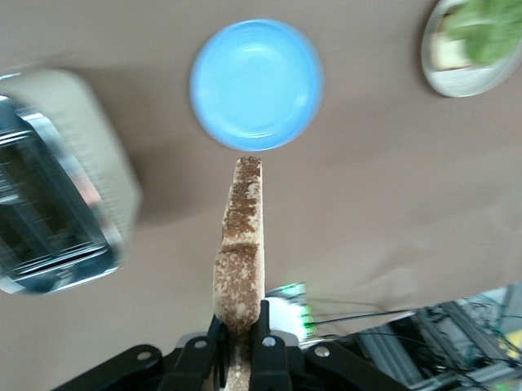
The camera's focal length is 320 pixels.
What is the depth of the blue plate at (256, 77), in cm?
48.1
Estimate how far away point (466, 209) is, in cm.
75.3
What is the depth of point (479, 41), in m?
0.530
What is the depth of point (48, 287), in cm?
40.5
